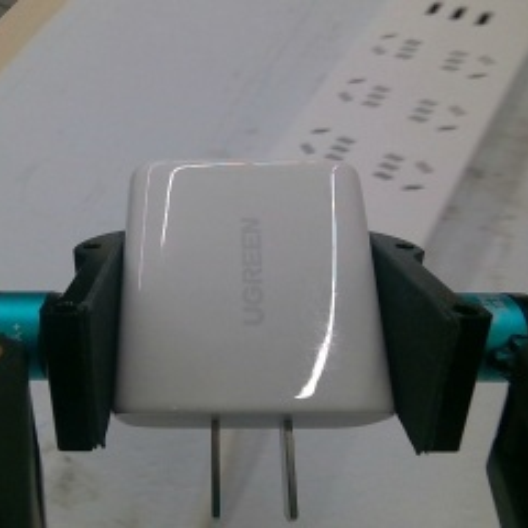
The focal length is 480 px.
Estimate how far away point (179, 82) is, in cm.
32.9
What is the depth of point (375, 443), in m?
0.20
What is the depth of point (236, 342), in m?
0.09
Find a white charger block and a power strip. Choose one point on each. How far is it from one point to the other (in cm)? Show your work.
White charger block: pixel (254, 346), depth: about 9.0 cm
Power strip: pixel (397, 115), depth: about 24.5 cm
Difference in the image plane: about 12.9 cm
Depth difference = 24.5 - 9.0 = 15.5 cm
Total distance = sqrt(difference in the image plane^2 + depth difference^2) = sqrt(12.9^2 + 15.5^2) = 20.2 cm
